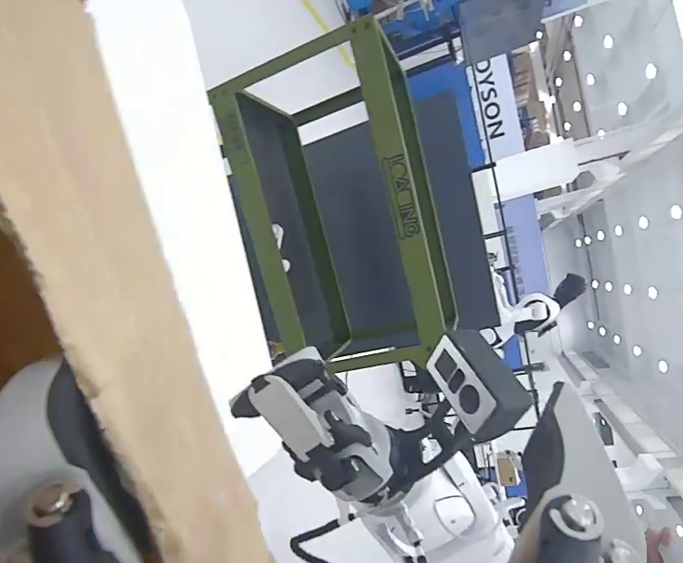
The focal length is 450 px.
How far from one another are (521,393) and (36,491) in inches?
9.75

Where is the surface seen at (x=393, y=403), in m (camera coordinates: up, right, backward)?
(-0.970, 0.415, -3.464)

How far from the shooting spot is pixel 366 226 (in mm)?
1459

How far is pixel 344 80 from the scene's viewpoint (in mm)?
4102

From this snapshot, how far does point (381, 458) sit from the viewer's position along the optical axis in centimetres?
27.8

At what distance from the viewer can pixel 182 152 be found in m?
0.517

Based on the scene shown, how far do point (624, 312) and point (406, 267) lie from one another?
6.673m

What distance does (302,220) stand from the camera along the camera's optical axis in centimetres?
134.8

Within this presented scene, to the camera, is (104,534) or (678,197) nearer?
(104,534)

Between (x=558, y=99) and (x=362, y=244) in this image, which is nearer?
(x=362, y=244)

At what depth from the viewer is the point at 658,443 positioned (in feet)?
17.748

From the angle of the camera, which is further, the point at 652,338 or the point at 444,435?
the point at 652,338

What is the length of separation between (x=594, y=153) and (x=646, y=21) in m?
1.380

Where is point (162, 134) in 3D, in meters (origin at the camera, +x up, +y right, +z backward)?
(0.155, -0.189, -0.491)

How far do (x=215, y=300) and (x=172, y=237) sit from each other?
8.4 cm

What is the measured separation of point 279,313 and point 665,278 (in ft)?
20.771

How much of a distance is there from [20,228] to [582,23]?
276.81 inches

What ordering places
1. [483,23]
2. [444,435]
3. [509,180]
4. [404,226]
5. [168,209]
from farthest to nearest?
[509,180] → [483,23] → [404,226] → [168,209] → [444,435]

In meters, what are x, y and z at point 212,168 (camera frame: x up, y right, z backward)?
(0.137, -0.159, -0.568)

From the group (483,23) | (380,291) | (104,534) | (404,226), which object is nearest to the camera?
(104,534)

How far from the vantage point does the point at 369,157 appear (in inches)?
59.55

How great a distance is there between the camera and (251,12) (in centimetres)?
255.2

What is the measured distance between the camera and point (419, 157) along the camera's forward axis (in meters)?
1.239
